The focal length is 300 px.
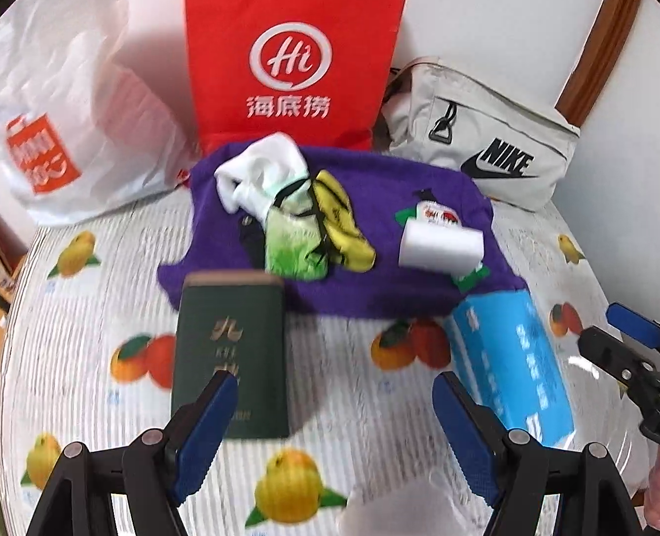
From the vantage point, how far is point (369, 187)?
386 millimetres

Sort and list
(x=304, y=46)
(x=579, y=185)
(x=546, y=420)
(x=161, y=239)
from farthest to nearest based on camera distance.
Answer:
1. (x=579, y=185)
2. (x=161, y=239)
3. (x=304, y=46)
4. (x=546, y=420)

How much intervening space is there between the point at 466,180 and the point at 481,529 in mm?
425

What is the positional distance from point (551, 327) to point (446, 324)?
0.172 metres

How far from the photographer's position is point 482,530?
169 mm

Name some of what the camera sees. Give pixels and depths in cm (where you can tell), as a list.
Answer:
- fruit-print tablecloth (109, 308): 24.7 cm
- white plastic bag (69, 116)
- white sock (261, 169): 29.5 cm
- grey Nike pouch (483, 134): 35.6 cm
- red paper bag (290, 52): 26.3 cm
- snack packet (436, 213): 36.3 cm

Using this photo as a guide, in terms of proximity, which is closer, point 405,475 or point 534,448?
point 534,448

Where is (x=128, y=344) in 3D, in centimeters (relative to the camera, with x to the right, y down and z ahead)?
(-18.9, 6.7, 23.1)

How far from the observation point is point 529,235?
40.3 centimetres

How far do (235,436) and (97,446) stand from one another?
15.8 centimetres

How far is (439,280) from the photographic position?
31.3 centimetres

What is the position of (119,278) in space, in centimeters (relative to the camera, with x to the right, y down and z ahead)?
(-22.4, 0.6, 26.7)

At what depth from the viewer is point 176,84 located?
346 millimetres

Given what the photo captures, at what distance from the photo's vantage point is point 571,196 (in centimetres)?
53.3

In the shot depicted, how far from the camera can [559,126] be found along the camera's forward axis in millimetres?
353

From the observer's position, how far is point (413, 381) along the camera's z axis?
0.831ft

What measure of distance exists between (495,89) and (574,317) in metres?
0.343

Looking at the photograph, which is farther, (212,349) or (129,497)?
(212,349)
